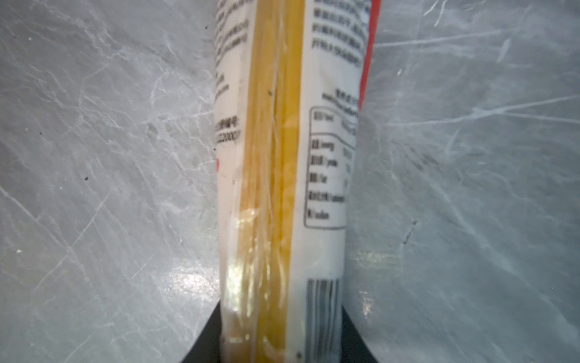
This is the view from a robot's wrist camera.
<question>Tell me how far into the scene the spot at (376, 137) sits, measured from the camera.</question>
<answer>approx. 0.104 metres</answer>
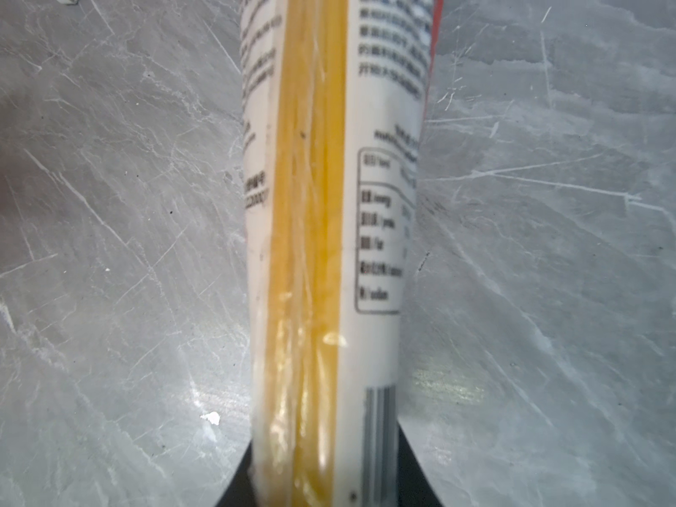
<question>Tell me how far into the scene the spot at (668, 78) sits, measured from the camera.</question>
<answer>approx. 0.179 metres</answer>
